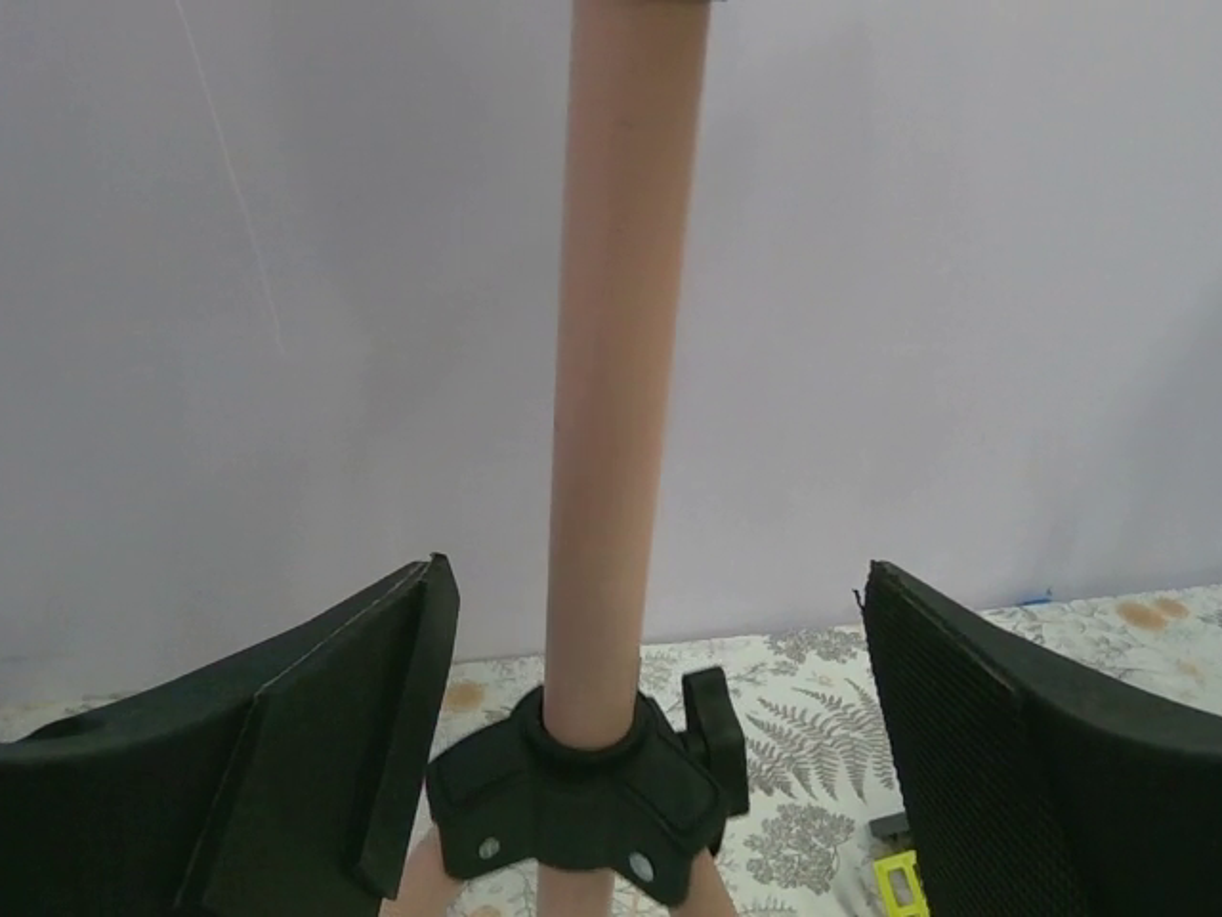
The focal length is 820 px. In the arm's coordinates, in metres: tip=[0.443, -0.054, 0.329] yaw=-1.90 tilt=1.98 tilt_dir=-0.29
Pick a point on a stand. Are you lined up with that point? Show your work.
Stand: pixel (556, 774)
Spot straight below the gripper: (652, 570)
Error right in the image ~ -0.015 m
Error up in the image ~ -0.004 m
Image right, in the arm's axes = (cos(yaw), sin(yaw)) = (cos(-1.90), sin(-1.90)) = (-0.323, -0.946)
Image up, in the arm's axes = (-sin(yaw), cos(yaw)) = (0.946, -0.323)
Move = error right * image right + error up * image up = -0.015 * (-0.323, -0.946) + (-0.004) * (0.946, -0.323) = (0.001, 0.015) m
New position = tip + move = (0.443, -0.054) + (0.001, 0.015) = (0.444, -0.039) m
Distance to move = sqrt(0.001**2 + 0.015**2) = 0.015 m
Lined up (within 0.02 m)? 0.015 < 0.02, so yes
